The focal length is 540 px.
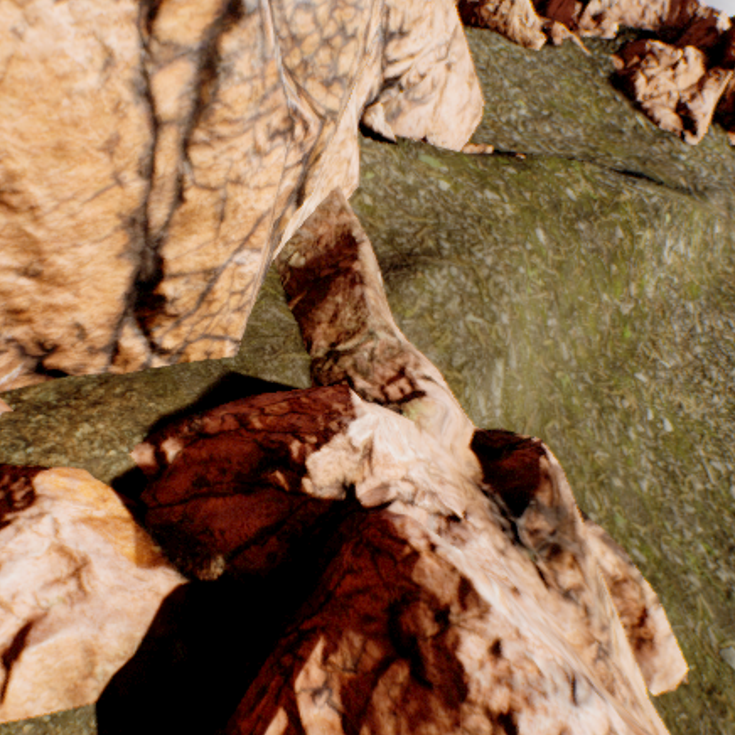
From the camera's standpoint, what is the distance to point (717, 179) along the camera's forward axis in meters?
65.0

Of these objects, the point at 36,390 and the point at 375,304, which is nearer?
the point at 36,390

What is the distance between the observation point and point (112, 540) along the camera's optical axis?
12.2 metres

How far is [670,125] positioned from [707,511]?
5257 centimetres

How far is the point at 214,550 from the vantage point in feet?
41.7

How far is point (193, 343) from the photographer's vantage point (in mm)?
17779

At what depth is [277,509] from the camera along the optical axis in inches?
541

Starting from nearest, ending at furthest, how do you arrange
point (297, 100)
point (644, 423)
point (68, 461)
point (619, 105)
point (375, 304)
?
point (68, 461), point (297, 100), point (375, 304), point (644, 423), point (619, 105)

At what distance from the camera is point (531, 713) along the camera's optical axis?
10763mm

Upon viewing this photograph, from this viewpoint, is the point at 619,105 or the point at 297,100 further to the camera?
the point at 619,105

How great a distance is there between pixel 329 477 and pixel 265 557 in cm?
283

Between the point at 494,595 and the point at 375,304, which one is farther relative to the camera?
the point at 375,304

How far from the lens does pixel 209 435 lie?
611 inches

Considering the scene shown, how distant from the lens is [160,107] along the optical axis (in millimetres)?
11084

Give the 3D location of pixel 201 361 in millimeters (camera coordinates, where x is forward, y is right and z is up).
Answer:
(18847, -6029, 173)

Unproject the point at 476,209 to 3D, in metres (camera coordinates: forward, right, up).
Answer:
(32.87, 6.00, 8.92)

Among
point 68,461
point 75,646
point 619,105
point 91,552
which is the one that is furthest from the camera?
point 619,105

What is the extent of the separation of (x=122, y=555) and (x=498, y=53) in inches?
2584

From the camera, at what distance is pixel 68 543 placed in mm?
11339

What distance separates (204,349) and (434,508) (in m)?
9.39

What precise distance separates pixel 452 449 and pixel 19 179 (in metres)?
16.9

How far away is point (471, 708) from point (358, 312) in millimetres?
15057

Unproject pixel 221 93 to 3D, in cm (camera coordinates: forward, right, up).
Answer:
(1164, -317, 579)
